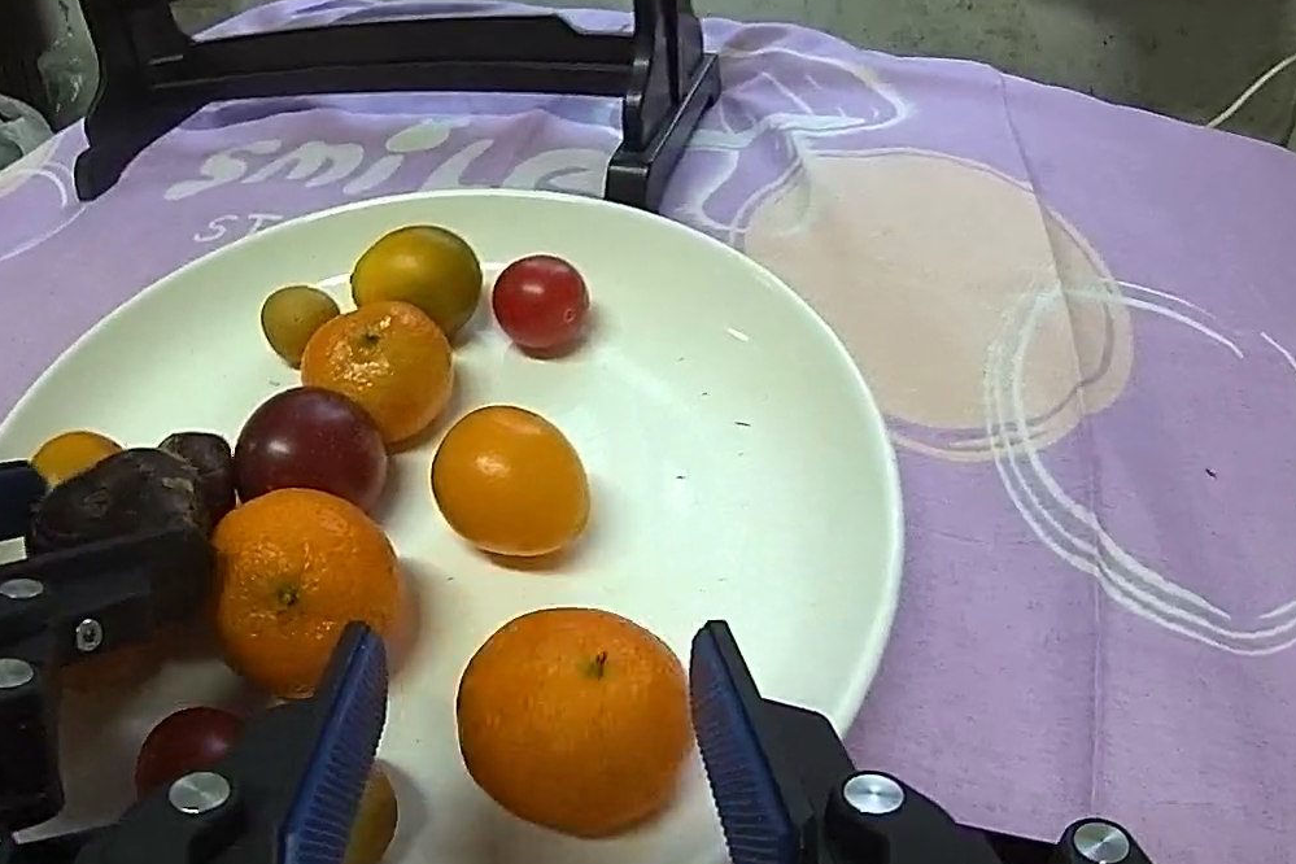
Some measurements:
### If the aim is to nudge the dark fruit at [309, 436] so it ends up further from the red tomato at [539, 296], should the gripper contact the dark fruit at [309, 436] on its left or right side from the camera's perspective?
right

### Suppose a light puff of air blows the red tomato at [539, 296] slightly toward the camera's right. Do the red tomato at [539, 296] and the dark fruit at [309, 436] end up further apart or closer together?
further apart

